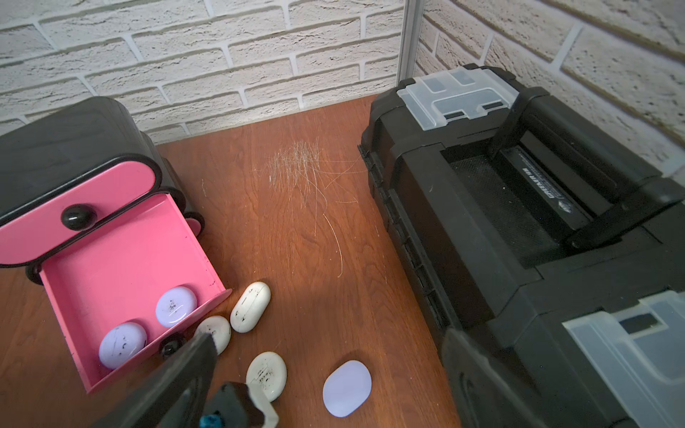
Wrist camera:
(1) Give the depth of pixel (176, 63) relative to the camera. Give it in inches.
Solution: 20.3 in
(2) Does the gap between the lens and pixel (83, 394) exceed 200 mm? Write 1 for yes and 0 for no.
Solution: 1
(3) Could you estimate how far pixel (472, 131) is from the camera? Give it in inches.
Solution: 10.4 in
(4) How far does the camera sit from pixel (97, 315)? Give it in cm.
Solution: 31.9 cm
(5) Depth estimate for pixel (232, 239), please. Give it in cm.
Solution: 43.4 cm
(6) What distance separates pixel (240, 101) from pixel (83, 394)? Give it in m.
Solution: 0.573 m
